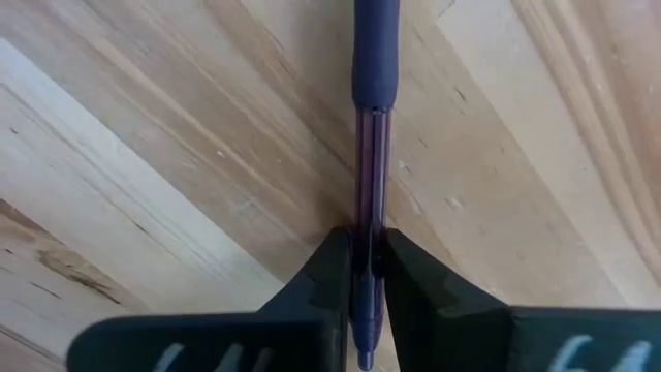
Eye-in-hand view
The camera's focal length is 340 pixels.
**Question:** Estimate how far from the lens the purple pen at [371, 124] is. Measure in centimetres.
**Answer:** 8.6 centimetres.

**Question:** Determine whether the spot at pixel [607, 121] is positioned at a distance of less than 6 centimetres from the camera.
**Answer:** No.

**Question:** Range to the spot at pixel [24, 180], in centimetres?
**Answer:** 9.9 centimetres.

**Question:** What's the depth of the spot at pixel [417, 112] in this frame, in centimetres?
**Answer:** 9.4 centimetres.

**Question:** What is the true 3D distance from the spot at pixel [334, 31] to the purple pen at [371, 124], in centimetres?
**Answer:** 2.6 centimetres.

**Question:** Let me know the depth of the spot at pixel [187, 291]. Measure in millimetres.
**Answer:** 115 millimetres.

